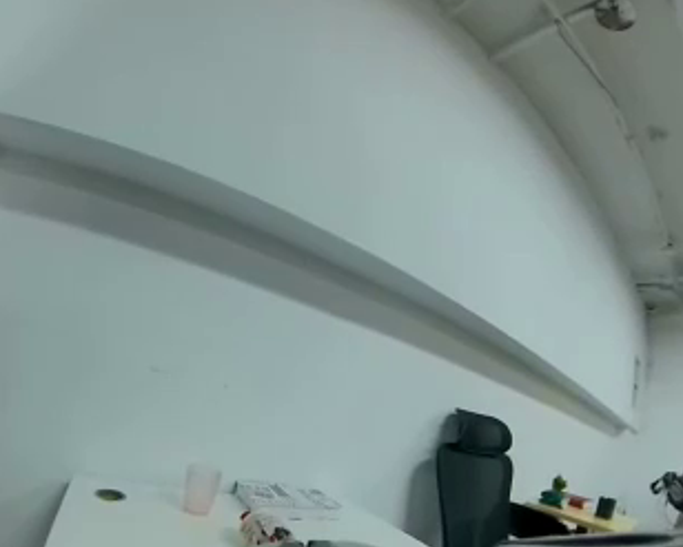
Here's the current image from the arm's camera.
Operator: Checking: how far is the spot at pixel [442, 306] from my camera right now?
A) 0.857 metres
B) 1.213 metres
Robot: B
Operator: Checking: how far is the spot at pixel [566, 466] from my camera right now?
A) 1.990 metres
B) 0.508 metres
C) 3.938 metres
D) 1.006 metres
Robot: A
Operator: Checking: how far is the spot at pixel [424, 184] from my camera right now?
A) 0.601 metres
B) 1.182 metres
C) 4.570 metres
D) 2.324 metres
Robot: B
